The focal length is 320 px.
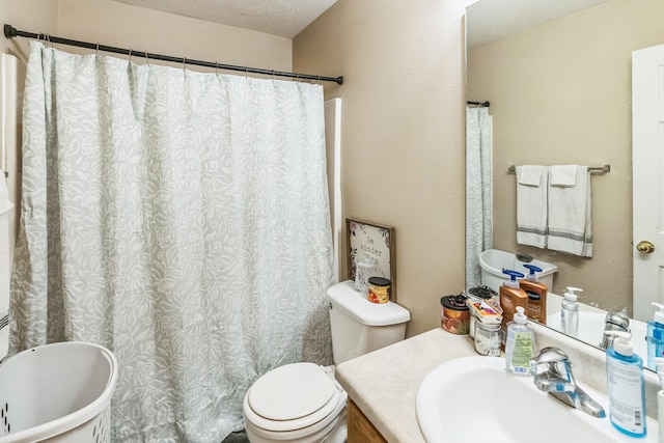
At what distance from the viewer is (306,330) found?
192 centimetres

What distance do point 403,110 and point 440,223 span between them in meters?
0.52

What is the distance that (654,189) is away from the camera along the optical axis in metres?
0.74

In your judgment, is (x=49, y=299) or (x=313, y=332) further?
(x=313, y=332)

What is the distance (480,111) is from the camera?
3.59ft

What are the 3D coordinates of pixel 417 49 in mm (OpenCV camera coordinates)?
(345, -695, 1302)

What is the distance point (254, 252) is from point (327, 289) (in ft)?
1.54

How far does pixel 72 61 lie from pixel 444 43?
60.0 inches

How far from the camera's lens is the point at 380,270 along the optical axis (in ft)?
5.25

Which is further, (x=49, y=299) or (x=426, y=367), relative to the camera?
(x=49, y=299)

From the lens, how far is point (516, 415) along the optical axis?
83 cm

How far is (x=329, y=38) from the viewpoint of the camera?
1.90m

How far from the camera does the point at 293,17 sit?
2002 mm

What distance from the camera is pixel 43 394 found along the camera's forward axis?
1216 mm

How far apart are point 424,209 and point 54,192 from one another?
1597 millimetres

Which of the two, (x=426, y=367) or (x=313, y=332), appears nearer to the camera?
(x=426, y=367)

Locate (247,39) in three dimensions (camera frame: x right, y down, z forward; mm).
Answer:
(-573, -1231, 2188)

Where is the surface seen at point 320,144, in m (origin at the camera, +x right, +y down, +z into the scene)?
(-0.07, -0.44, 1.85)

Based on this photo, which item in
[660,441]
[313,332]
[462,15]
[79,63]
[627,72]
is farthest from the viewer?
[313,332]

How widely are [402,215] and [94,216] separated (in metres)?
1.36

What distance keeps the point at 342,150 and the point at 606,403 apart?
4.91ft

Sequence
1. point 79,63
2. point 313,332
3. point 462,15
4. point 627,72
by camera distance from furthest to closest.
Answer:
point 313,332
point 79,63
point 462,15
point 627,72

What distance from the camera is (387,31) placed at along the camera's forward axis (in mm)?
1447
